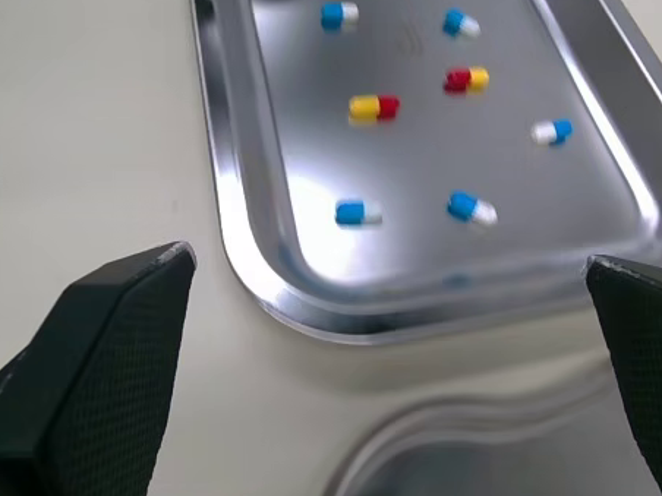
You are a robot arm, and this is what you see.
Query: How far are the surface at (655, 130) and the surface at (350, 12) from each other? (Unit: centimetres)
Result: 15.3
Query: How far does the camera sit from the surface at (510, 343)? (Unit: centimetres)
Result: 19.9
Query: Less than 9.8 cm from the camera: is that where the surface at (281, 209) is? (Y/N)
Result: N
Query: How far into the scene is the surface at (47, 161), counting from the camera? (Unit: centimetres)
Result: 22.9
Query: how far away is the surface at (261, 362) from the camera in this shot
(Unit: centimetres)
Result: 19.8
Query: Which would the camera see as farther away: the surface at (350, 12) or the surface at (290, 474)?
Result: surface at (350, 12)
